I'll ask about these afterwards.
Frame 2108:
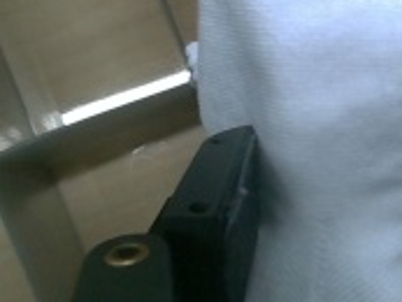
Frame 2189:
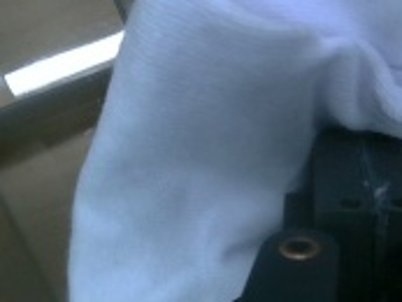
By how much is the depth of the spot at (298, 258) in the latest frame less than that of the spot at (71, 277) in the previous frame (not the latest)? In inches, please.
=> 4.0
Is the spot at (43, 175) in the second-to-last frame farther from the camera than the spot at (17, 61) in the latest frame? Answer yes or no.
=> Yes.
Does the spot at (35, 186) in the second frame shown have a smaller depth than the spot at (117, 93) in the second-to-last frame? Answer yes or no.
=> Yes.
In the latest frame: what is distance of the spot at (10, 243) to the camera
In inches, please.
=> 6.2
